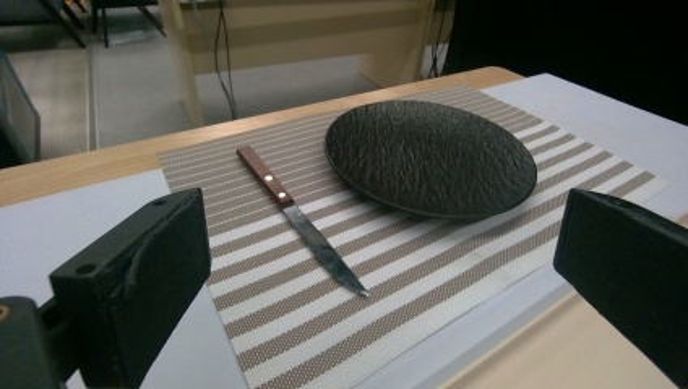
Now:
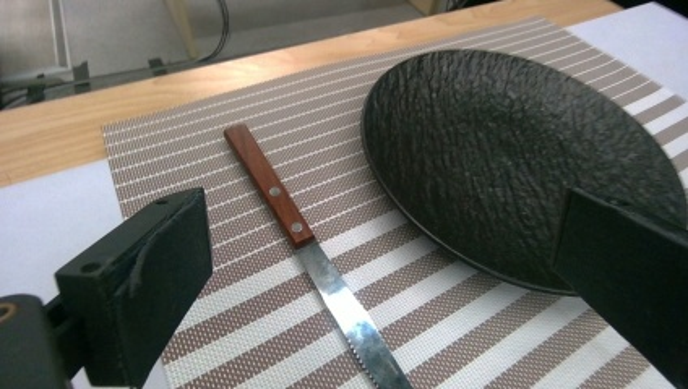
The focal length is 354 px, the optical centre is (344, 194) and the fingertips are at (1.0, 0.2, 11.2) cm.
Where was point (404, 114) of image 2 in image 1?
[355, 137]
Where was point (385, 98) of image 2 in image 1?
[342, 128]
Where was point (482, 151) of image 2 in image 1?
[408, 156]
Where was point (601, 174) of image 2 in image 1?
[486, 163]
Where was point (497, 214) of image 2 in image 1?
[413, 186]
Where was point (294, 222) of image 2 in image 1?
[281, 192]
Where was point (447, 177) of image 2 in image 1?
[381, 169]
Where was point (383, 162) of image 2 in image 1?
[338, 160]
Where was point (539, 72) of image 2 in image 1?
[448, 111]
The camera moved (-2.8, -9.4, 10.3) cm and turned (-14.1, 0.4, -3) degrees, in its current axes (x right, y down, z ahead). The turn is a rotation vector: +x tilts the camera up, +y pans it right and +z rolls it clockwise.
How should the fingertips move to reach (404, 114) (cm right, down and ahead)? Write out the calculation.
In image 1: (355, 137)
Lens distortion: small
Corrected for the turn = (355, 137) rotated by (14.1, -0.4, 3) degrees = (359, 43)
Shift in y = 43 − 114 = -71 px
Pixels from centre = 43 − 194 = -151 px
Depth = (focal length × move down − pixels from centre × move ahead) / shift = (354 × (-9.4) − (-151) × 10.3) / (-71) = (-3327.6 − (-1555.3)) / (-71) = -1772.3 / (-71) = 25.0 cm
Right of the camera = (x − centre x) × depth / focal length = (404 − 344) × 25.0 / 354 = 4.2 cm
Down from the camera = (y − centre y) × depth / focal length = (114 − 194) × 25.0 / 354 = -5.6 cm
Offset = (right, down, depth) − fingertips = (4.2, -5.6, 25.0) − (1.0, 0.2, 11.2) = (3.2, -5.8, 13.8) cm
Between the fingers? no
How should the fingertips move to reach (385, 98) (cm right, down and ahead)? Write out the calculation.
In image 1: (342, 128)
Lens distortion: small
Corrected for the turn = (342, 128) rotated by (14.1, -0.4, 3) degrees = (345, 31)
Shift in y = 31 − 98 = -67 px
Pixels from centre = 31 − 194 = -163 px
Depth = (focal length × move down − pixels from centre × move ahead) / shift = (354 × (-9.4) − (-163) × 10.3) / (-67) = (-3327.6 − (-1678.9)) / (-67) = -1648.7 / (-67) = 24.6 cm
Right of the camera = (x − centre x) × depth / focal length = (385 − 344) × 24.6 / 354 = 2.8 cm
Down from the camera = (y − centre y) × depth / focal length = (98 − 194) × 24.6 / 354 = -6.7 cm
Offset = (right, down, depth) − fingertips = (2.8, -6.7, 24.6) − (1.0, 0.2, 11.2) = (1.8, -6.9, 13.4) cm
Between the fingers? no
